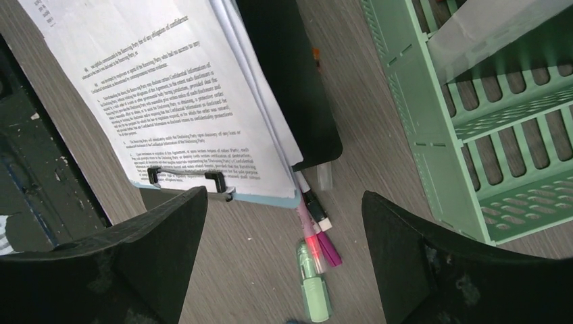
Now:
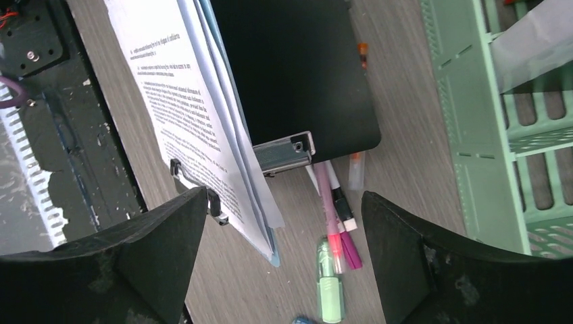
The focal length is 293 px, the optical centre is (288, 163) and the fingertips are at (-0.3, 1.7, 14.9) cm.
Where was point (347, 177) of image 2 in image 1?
[316, 178]
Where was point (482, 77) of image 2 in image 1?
[424, 73]
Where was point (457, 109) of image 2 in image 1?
[408, 102]
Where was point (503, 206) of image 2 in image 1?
[459, 189]
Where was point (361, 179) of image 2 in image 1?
[329, 179]
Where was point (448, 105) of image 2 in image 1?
[400, 99]
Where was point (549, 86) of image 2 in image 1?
[485, 73]
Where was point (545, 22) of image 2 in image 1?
[467, 23]
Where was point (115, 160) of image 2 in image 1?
[78, 194]
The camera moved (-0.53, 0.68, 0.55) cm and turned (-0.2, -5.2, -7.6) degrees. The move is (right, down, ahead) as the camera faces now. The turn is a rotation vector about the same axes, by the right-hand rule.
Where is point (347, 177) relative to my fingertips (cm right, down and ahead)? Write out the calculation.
In image 1: (316, 178)
Lens distortion: small
With the camera's turn undone = (316, 178) rotated by (0.2, 5.2, 7.6) degrees = (341, 183)
Shift in x = 341 − 347 = -6 px, too small to triangulate
Depth ≈ 29.6 cm
Right of the camera = (x − centre x) × depth / focal length = (347 − 288) × 29.6 / 293 = 6.0 cm
Down from the camera = (y − centre y) × depth / focal length = (177 − 163) × 29.6 / 293 = 1.4 cm
Offset = (right, down, depth) − fingertips = (6.0, 1.4, 29.6) − (-0.3, 1.7, 14.9) = (6.3, -0.3, 14.7) cm
Between the fingers? no
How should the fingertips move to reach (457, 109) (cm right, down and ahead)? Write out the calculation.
In image 1: (408, 102)
Lens distortion: small
With the camera's turn undone = (408, 102) rotated by (0.2, 5.2, 7.6) degrees = (448, 117)
Shift in x = 448 − 457 = -9 px, too small to triangulate
Depth ≈ 24.7 cm
Right of the camera ≈ 14.4 cm
Down from the camera ≈ -4.6 cm
Offset = (right, down, depth) − fingertips = (14.4, -4.6, 24.7) − (-0.3, 1.7, 14.9) = (14.7, -6.3, 9.8) cm
Between the fingers? no
